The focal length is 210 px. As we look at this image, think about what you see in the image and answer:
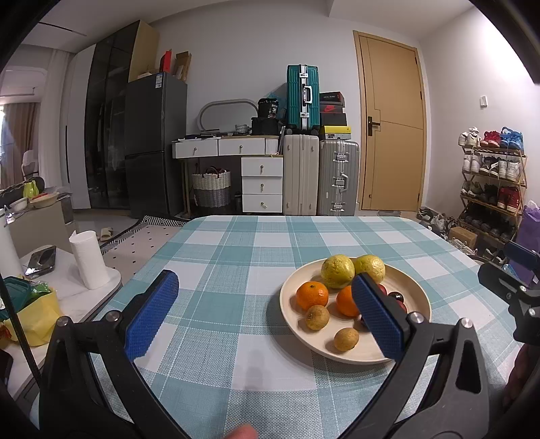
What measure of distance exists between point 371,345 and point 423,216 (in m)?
2.379

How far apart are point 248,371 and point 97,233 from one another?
79.87 inches

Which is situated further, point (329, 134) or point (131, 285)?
point (329, 134)

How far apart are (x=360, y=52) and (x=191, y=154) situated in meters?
2.233

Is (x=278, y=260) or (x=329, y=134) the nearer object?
(x=278, y=260)

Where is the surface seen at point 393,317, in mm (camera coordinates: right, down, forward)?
(53, 44, 66)

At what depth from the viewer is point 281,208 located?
5.914 ft

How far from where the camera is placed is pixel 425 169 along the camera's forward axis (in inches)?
79.60

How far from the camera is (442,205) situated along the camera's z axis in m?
1.778

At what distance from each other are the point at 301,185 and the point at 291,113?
61.7 cm

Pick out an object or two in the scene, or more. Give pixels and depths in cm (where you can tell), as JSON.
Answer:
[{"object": "paper towel roll", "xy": [89, 259], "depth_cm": 32.7}, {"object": "shoe rack", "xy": [492, 182]}, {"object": "cream plate", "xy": [416, 293], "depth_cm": 21.1}]

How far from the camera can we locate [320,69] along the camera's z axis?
6.018ft

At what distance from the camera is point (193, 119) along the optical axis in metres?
2.071

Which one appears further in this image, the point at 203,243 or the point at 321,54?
the point at 321,54

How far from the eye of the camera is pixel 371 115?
6.365 feet

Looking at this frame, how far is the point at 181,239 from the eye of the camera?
17.18 inches

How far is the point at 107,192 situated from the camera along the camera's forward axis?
1977 mm

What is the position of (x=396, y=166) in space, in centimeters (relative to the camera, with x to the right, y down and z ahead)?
(156.8, -54.2, 208.3)
